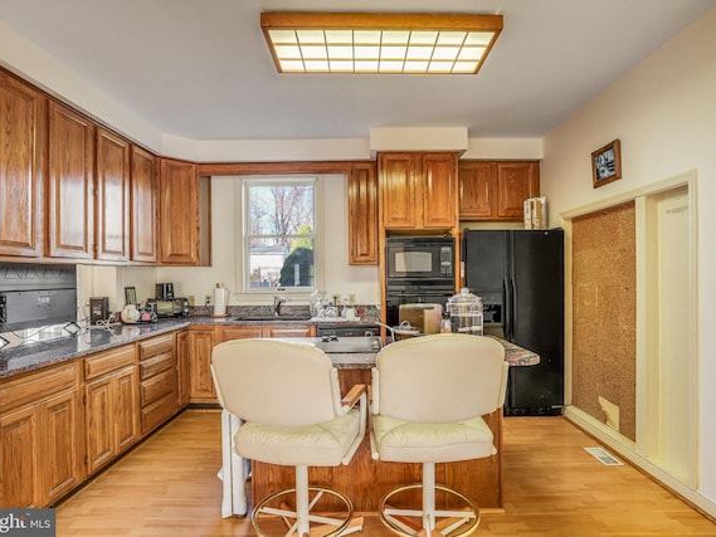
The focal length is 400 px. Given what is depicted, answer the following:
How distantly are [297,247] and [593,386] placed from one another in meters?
3.24

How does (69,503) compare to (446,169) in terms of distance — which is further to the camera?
(446,169)

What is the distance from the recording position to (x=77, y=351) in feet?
8.05

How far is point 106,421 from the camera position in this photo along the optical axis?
274 cm

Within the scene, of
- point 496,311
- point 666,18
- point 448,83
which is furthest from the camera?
point 496,311

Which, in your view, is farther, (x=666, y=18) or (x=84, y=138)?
(x=84, y=138)

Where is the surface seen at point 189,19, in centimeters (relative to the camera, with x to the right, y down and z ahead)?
(-92, -136, 220)

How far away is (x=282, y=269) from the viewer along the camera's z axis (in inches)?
181

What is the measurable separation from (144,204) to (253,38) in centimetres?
215

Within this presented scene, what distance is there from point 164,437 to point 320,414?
8.26ft

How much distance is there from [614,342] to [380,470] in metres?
2.18

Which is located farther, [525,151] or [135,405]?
[525,151]

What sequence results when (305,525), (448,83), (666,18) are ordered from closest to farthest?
(305,525), (666,18), (448,83)

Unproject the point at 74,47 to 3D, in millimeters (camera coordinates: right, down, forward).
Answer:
(-1724, -1352, 2482)

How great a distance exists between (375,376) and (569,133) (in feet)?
10.5

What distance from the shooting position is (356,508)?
2.19 meters

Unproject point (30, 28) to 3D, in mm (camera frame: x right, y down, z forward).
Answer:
(-1833, -1350, 2292)

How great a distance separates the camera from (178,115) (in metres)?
3.54

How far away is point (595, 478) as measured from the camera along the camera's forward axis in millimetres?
2567

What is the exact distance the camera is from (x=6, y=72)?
90.6 inches

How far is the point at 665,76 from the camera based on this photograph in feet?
7.99

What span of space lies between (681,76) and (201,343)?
4.32 meters

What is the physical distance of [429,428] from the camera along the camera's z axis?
171 cm
